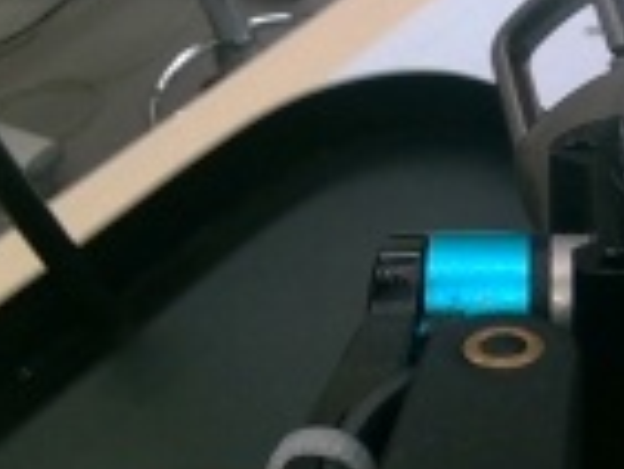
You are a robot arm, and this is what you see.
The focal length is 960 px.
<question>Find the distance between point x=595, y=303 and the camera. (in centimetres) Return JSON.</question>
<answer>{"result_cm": 8.1}</answer>
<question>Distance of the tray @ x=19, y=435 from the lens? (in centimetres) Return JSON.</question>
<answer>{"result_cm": 34.6}</answer>
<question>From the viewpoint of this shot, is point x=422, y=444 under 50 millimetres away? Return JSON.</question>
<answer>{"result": false}</answer>
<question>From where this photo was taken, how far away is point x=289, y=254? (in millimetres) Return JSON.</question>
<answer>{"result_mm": 367}</answer>
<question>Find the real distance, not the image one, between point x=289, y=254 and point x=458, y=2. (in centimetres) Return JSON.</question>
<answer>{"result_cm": 16.4}</answer>
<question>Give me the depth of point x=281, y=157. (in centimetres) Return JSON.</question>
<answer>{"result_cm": 38.9}</answer>
